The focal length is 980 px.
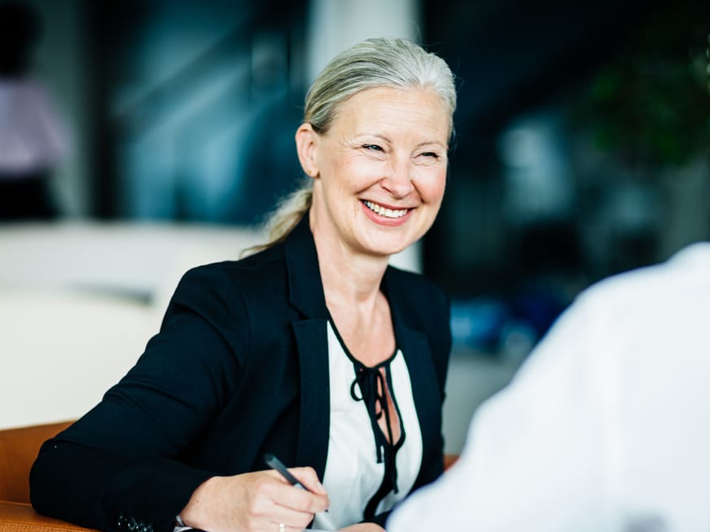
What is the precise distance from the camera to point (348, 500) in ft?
5.07

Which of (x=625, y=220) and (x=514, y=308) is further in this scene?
(x=625, y=220)

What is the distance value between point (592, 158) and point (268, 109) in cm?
274

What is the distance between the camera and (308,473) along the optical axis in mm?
1241

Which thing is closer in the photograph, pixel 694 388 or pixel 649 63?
pixel 694 388

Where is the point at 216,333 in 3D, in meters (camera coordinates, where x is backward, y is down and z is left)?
(-1.40, 0.10, 0.20)

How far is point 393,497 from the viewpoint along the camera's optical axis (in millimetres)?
1589

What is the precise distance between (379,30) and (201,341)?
126 inches

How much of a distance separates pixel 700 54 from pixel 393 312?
12.9ft

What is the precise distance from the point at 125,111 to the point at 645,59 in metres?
4.48

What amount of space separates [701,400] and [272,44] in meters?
7.43

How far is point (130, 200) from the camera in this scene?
8.17 m

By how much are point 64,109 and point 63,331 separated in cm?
516

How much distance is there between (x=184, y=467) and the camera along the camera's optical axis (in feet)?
4.24

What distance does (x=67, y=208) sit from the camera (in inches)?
300

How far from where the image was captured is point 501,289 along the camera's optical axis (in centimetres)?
809

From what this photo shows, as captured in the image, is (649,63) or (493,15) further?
(493,15)

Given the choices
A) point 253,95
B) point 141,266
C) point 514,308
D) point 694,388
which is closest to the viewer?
point 694,388

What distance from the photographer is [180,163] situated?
8190 millimetres

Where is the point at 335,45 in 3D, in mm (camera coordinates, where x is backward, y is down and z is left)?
(-4957, -1114, 97)

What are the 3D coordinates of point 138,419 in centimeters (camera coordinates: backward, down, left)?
(-133, 21, 29)

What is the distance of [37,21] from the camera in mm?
7426

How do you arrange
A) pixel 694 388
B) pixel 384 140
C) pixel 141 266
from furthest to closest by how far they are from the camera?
pixel 141 266 > pixel 384 140 > pixel 694 388
